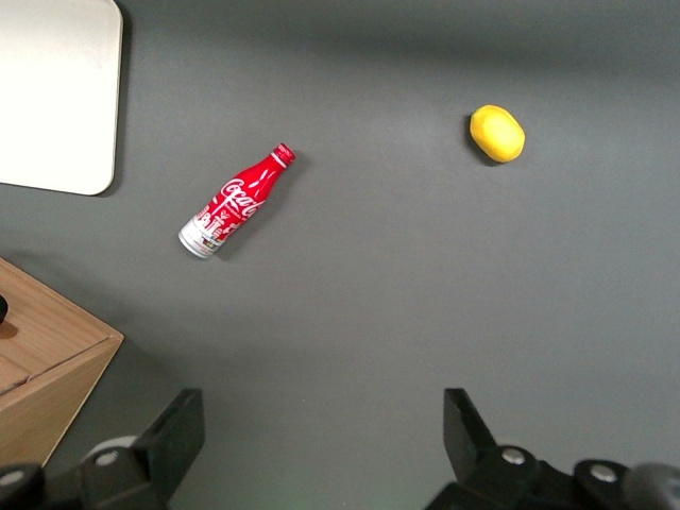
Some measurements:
Relative to the camera, the cabinet at (48, 372) sits at a depth of 0.47 m.
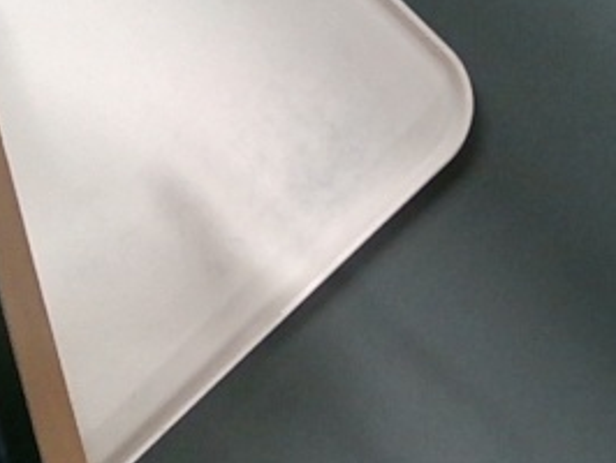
Relative to the camera, pixel (100, 105) sits at a depth of 0.41 m.
